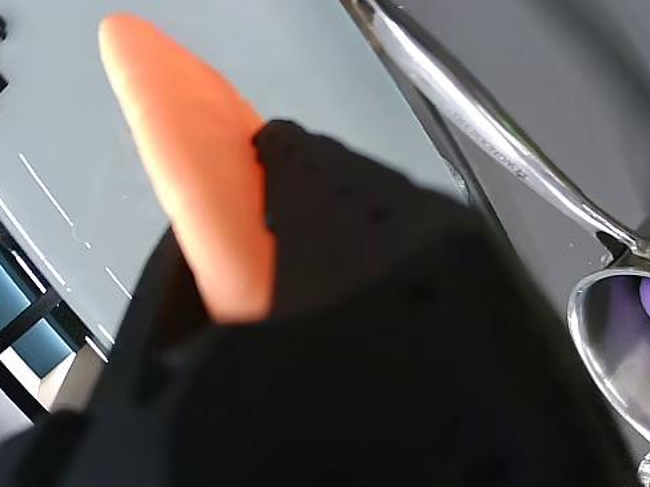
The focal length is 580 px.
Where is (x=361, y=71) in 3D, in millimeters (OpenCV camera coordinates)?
(34, -162, 527)

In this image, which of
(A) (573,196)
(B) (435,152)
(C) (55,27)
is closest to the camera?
(A) (573,196)

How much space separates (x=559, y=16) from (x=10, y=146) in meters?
0.433

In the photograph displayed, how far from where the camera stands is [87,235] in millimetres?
458

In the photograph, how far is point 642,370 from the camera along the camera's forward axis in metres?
0.399

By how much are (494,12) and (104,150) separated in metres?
0.329

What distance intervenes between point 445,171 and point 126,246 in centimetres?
31.8

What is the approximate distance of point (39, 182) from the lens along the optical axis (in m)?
0.434

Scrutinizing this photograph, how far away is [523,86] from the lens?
41.1 centimetres

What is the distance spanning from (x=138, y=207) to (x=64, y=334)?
3456mm

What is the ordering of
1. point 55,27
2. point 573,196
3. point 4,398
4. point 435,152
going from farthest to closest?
point 4,398 → point 435,152 → point 55,27 → point 573,196

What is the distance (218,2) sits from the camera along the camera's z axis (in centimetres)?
46.3

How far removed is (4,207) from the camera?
0.428 metres

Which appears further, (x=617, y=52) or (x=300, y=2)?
(x=300, y=2)

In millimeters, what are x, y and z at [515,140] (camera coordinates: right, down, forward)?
(101, -54, 289)

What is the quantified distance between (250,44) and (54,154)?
0.642 ft

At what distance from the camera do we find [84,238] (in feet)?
1.501

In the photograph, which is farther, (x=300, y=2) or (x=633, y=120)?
(x=300, y=2)

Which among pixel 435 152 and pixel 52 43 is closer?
pixel 52 43

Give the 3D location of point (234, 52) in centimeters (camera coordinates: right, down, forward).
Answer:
(-7.9, -16.6, 47.8)

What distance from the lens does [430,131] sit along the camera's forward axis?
0.563 m

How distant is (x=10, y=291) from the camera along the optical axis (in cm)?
283.9

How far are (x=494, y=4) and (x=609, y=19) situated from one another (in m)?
0.099
